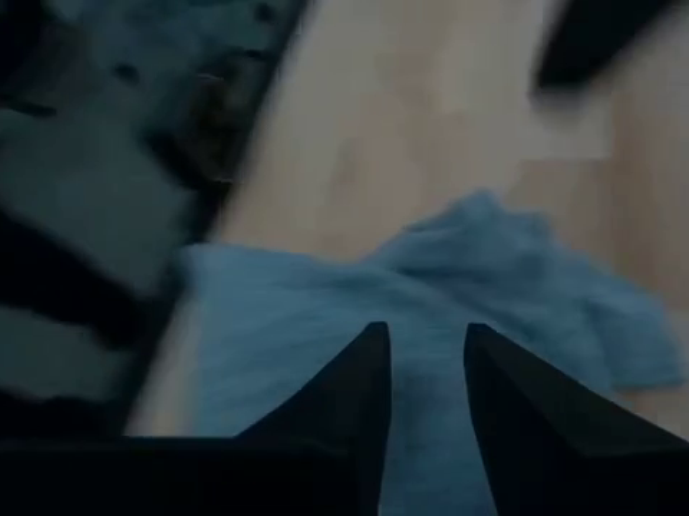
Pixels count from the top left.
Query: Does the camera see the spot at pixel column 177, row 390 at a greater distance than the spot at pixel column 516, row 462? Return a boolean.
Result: True
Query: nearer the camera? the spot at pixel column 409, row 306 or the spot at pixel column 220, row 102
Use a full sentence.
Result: From the camera's viewpoint, the closer of the spot at pixel column 409, row 306 and the spot at pixel column 220, row 102 is the spot at pixel column 409, row 306.
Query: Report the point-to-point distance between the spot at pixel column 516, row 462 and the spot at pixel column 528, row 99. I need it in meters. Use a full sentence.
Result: The actual distance between the spot at pixel column 516, row 462 and the spot at pixel column 528, row 99 is close to 0.230 m.
